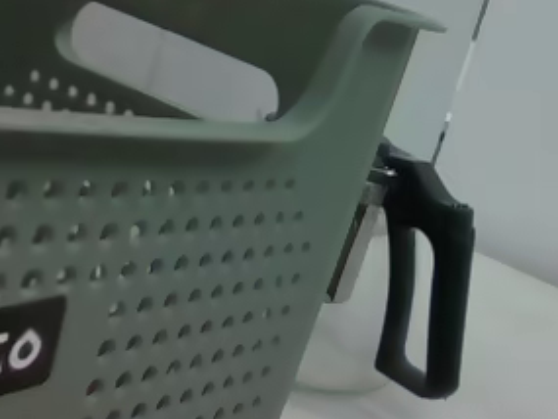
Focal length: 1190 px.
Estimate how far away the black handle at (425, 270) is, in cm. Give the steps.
Physical size ≈ 10.9 cm
Edges: (423, 396), (427, 163)
Apparent size = √((427 − 423)² + (396 − 163)²) = 233 px
Depth = focal length × physical size ÷ apparent size = 1190 × 10.9 ÷ 233 = 55.7 cm
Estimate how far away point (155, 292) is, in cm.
29.5
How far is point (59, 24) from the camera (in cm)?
48.2
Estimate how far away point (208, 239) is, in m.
0.306
